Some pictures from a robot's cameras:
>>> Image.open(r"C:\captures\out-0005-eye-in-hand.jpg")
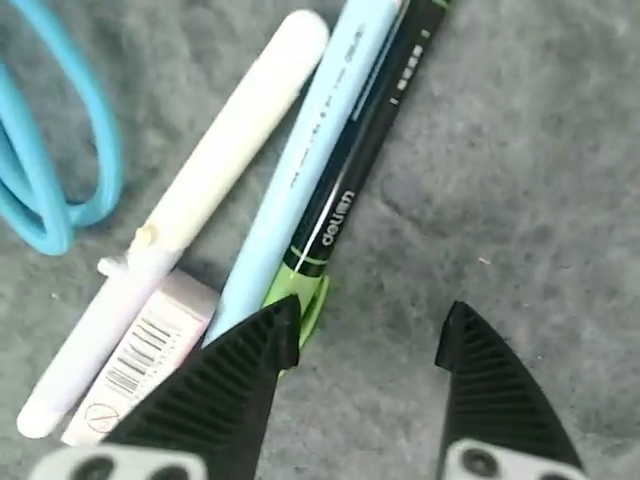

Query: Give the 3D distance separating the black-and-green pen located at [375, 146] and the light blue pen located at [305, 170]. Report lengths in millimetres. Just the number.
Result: 18
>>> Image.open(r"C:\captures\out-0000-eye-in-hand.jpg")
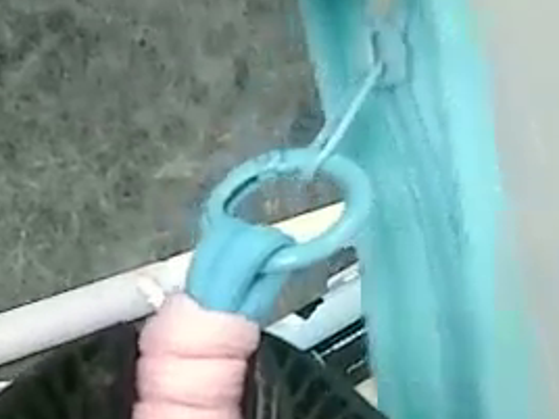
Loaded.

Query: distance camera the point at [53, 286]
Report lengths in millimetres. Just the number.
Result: 239
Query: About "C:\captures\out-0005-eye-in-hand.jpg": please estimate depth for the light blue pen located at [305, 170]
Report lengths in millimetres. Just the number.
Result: 109
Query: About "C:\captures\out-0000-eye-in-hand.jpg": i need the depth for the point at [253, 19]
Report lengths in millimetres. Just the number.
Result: 256
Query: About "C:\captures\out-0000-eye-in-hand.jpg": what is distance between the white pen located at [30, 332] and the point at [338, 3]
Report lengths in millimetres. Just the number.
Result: 115
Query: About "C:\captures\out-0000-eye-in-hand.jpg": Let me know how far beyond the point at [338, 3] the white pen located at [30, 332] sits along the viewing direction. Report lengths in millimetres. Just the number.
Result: 64
